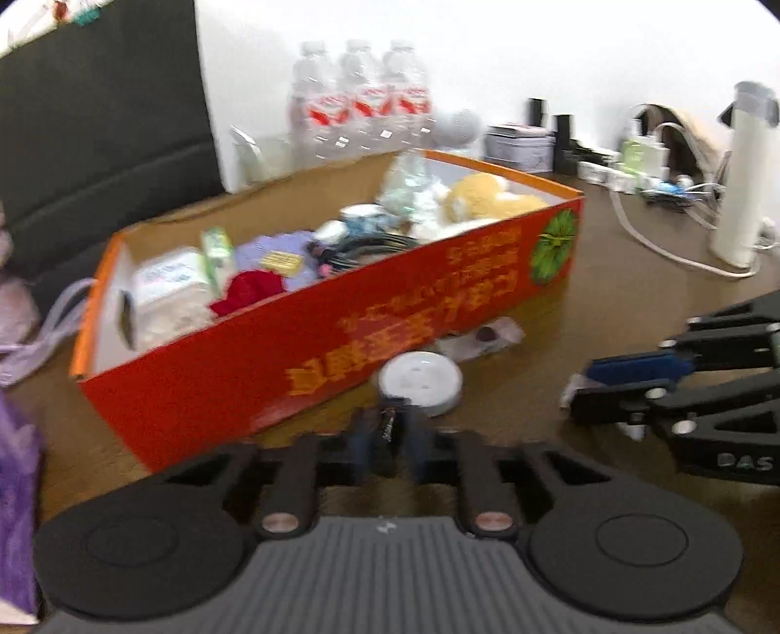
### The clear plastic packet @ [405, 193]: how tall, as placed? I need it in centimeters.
6.6

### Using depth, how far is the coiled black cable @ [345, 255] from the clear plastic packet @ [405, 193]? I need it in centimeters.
9.7

